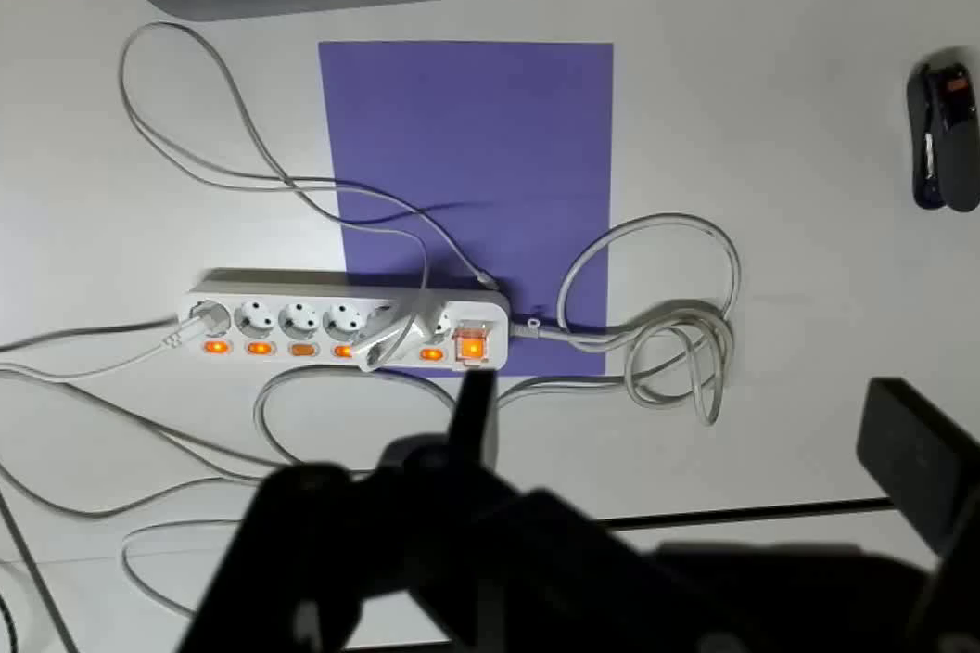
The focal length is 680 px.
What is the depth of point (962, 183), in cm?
58.4
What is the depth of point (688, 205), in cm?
65.4
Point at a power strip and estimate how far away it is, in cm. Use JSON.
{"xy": [307, 320], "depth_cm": 66.3}
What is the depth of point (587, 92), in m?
0.610
